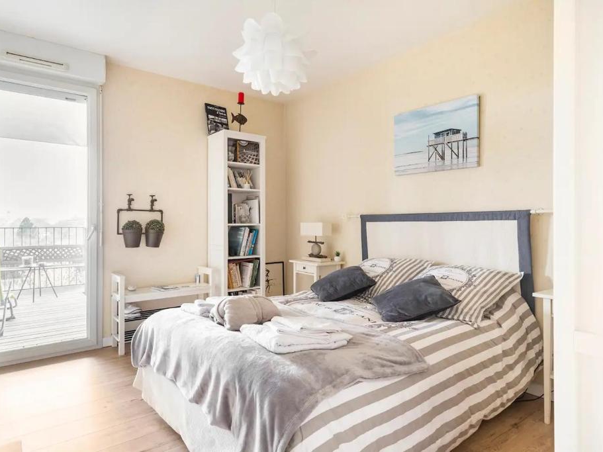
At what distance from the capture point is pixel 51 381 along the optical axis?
2.73m

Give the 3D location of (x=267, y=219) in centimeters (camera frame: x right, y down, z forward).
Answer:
(-42, -8, 463)

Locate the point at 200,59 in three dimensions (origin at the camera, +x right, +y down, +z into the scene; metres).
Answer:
(-0.94, -1.54, 3.47)

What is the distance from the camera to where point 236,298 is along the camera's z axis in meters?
2.14

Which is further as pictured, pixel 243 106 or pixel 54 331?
pixel 243 106

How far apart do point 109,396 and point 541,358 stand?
287 centimetres

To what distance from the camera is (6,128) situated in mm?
3054

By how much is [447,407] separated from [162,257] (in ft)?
9.81

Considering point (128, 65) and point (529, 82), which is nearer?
point (529, 82)

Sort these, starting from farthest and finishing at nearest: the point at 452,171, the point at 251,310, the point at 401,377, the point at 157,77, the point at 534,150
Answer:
1. the point at 157,77
2. the point at 452,171
3. the point at 534,150
4. the point at 251,310
5. the point at 401,377

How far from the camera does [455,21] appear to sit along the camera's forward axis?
2.87m

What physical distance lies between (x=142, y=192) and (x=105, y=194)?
34 cm

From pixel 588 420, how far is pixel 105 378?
9.59 feet

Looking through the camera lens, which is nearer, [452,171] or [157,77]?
[452,171]

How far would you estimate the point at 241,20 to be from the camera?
282cm

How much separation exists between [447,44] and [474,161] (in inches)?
39.8

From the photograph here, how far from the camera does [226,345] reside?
5.75 feet

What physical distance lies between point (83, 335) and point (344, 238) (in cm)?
268

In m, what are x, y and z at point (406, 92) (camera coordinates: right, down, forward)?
(0.93, -1.19, 3.40)

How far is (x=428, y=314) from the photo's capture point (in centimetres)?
231

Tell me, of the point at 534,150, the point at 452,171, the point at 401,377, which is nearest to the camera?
the point at 401,377

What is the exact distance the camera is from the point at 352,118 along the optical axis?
12.8 feet

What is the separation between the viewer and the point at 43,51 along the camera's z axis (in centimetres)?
308
